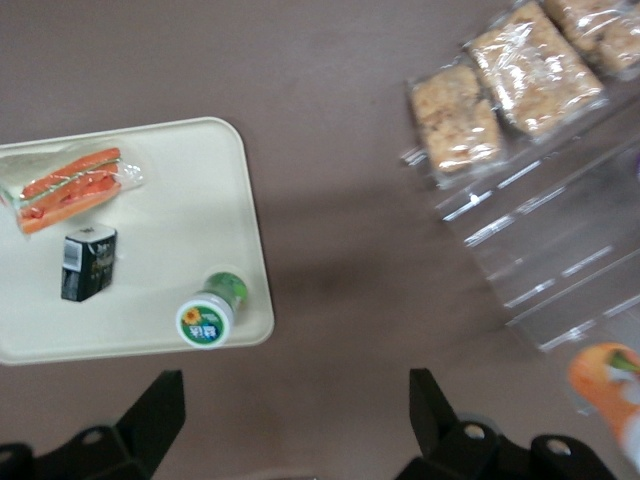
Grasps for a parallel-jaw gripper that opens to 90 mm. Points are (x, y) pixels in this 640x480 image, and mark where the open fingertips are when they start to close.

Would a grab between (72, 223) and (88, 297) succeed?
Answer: No

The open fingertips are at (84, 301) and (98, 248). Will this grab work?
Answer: No

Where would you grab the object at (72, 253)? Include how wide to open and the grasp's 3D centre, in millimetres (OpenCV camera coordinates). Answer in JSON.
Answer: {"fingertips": [[62, 249], [122, 269]], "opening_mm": 71, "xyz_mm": [-260, 21, 429]}

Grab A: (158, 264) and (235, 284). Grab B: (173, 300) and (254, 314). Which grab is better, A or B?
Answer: B

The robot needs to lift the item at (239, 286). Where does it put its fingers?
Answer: [[181, 290], [242, 330]]

